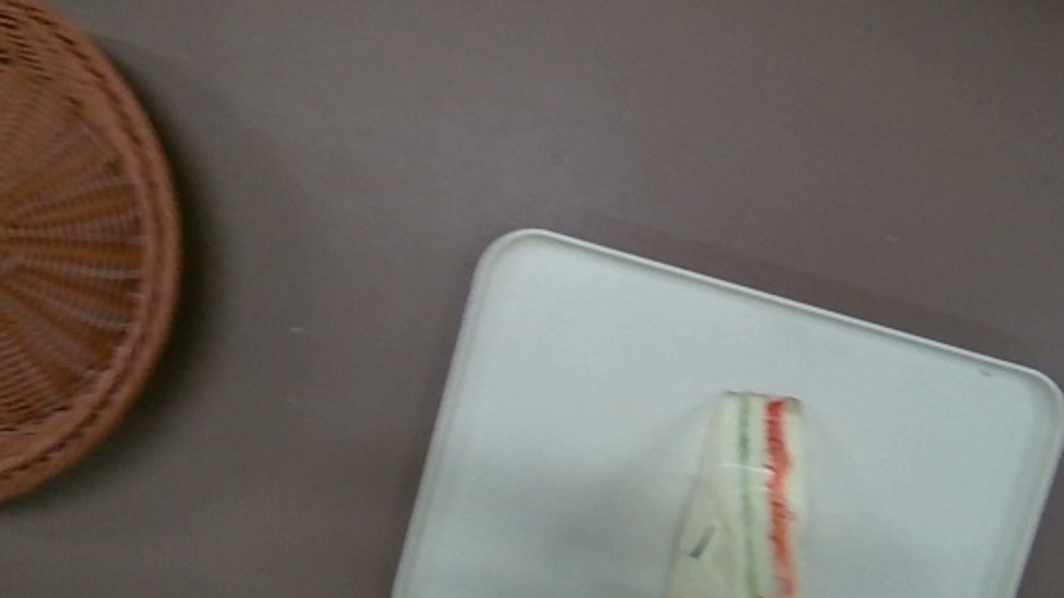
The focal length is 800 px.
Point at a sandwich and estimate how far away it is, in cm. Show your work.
Position in the image: (747, 514)
Edge pixels: (683, 509), (805, 509)
Size in the image = 805 - 683 = 122 px
Real size: about 7.4 cm
Depth = focal length * real size / size in the image = 800 * 7.4 / 122 = 48.5 cm
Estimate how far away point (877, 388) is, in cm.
49.5
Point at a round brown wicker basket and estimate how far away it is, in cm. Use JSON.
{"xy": [27, 238], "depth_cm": 45.4}
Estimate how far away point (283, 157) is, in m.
0.471
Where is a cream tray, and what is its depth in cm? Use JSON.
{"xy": [576, 423], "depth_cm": 48.9}
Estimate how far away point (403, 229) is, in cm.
47.7
